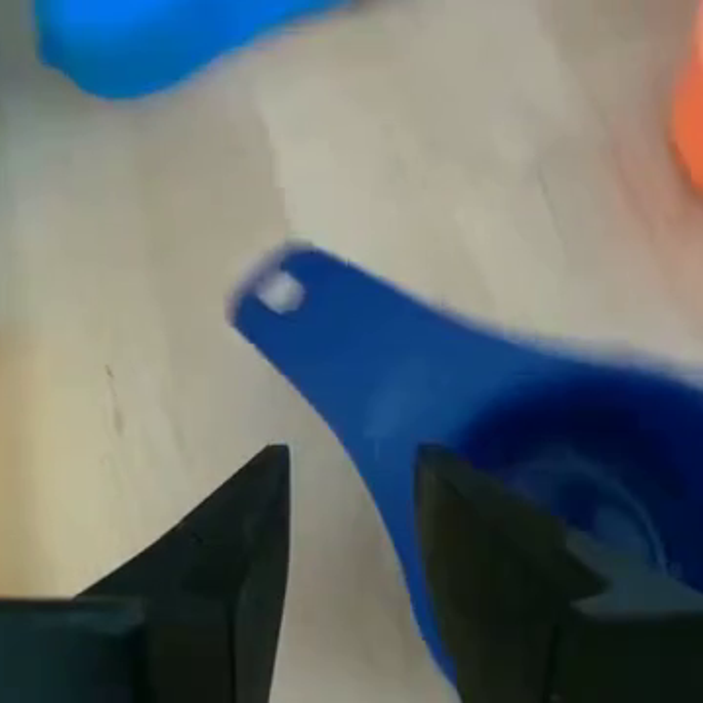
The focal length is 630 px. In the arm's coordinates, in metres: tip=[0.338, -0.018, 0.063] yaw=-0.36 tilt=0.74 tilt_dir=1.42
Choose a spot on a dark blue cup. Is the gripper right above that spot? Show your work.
Dark blue cup: at (578, 491)
Spot straight below the gripper: (376, 517)
Error right in the image ≈ 0.052 m
Error up in the image ≈ 0.005 m
Image right, in the arm's axes = (cos(yaw), sin(yaw)) = (cos(-0.36), sin(-0.36)) = (0.936, -0.352)
Image up, in the arm's axes = (-sin(yaw), cos(yaw)) = (0.352, 0.936)
Move = error right * image right + error up * image up = 0.052 * (0.936, -0.352) + 0.005 * (0.352, 0.936) = (0.050, -0.014) m
Target = tip + move = (0.338, -0.018) + (0.050, -0.014) = (0.388, -0.032) m
Length of the move = sqrt(0.050^2 + (-0.014)^2) = 0.052 m
Lined up (within 0.02 m)? 0.052 >= 0.02, so no
